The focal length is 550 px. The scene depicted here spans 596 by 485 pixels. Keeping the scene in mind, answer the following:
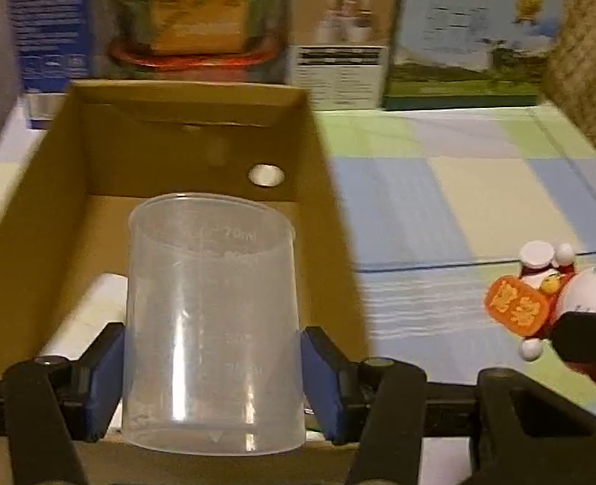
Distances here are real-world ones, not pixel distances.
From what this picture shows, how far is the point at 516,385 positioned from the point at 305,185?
396 millimetres

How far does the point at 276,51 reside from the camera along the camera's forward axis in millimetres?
622

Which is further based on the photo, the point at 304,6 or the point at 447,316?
the point at 304,6

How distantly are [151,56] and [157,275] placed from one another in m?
0.495

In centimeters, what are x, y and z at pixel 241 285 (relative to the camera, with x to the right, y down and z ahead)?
(-1.5, 1.1, 14.5)

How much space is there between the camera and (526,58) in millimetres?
718

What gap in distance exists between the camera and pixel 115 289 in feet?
1.369

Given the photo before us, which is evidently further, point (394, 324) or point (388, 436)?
point (394, 324)

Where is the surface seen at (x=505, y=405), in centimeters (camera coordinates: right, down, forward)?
(3.6, 2.8, 8.7)

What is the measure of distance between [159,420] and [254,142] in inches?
15.46

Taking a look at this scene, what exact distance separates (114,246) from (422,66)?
1.484ft

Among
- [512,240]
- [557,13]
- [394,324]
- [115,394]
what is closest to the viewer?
[115,394]

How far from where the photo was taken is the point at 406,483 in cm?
6.7

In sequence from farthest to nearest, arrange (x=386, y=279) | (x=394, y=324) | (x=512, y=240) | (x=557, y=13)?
(x=557, y=13), (x=512, y=240), (x=386, y=279), (x=394, y=324)

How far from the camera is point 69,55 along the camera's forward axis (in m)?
0.542

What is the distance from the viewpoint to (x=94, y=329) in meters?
0.385

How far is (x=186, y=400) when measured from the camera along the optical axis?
12.9cm

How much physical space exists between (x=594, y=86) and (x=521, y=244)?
537mm

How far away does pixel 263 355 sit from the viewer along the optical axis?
0.452 ft

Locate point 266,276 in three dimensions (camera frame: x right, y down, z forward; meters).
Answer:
(-0.008, 0.009, 0.149)

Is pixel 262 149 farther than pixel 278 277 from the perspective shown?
Yes

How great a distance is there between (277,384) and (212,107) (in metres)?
0.370

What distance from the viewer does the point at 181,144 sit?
1.604ft
